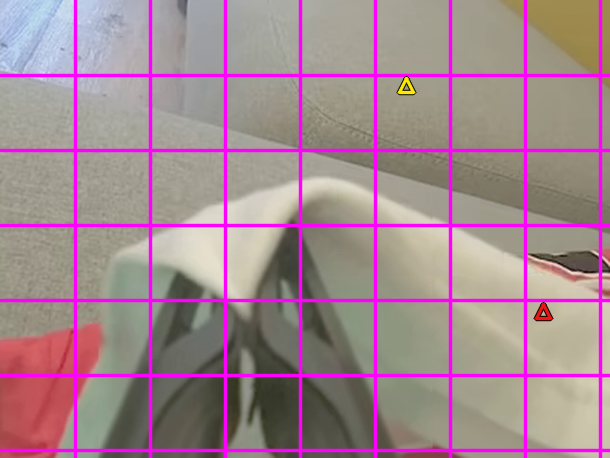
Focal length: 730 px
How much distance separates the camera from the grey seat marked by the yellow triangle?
Roughly 66.5 centimeters.
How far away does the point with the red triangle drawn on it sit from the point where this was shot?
I'd estimate 13.4 centimeters.
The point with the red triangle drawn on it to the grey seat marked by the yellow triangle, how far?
I get 55.2 centimeters.
